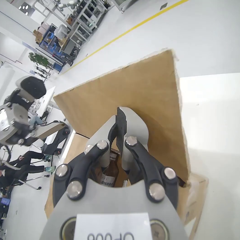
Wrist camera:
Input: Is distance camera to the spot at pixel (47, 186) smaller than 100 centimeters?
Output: Nope.
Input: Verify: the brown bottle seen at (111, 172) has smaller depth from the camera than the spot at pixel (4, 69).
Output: Yep.
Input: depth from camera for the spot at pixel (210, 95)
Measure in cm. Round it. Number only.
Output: 25
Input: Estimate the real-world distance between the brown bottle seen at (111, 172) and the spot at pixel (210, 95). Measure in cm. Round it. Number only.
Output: 34
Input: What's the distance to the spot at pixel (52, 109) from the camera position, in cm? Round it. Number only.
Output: 375
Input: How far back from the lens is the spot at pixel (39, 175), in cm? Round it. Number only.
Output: 235
